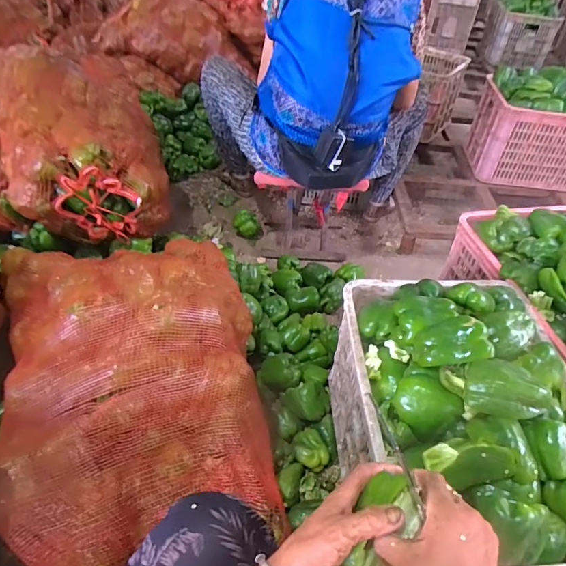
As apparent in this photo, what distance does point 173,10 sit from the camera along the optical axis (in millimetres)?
1895

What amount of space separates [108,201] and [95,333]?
519 millimetres

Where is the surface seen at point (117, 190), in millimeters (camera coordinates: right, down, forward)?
(-401, -220, 1103)

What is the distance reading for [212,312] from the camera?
31.06 inches

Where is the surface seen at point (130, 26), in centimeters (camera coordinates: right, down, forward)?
(-62.2, -104.6, 194.1)

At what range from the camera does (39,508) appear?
0.679 meters

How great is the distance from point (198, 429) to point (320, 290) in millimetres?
615

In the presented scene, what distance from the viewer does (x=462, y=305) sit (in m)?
0.659

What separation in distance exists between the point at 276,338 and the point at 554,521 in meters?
0.691

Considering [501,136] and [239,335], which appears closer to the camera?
[239,335]

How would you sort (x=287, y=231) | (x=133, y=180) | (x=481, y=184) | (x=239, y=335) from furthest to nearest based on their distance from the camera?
(x=481, y=184)
(x=287, y=231)
(x=133, y=180)
(x=239, y=335)

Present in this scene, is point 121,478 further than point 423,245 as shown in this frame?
No

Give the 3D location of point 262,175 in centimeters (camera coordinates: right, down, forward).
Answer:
(-5.2, -29.0, 122.3)

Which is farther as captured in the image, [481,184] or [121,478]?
[481,184]

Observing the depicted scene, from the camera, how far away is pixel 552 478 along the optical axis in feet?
1.534

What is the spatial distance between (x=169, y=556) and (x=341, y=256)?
1183 mm

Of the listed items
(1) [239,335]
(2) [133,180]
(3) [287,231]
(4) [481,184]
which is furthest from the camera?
(4) [481,184]

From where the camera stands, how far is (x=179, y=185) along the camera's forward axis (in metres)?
1.828

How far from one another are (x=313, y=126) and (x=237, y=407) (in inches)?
27.01

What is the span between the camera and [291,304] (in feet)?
3.924

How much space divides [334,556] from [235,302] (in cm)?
66.5

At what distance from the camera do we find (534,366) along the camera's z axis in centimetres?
56.3

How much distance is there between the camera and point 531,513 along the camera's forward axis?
1.409ft
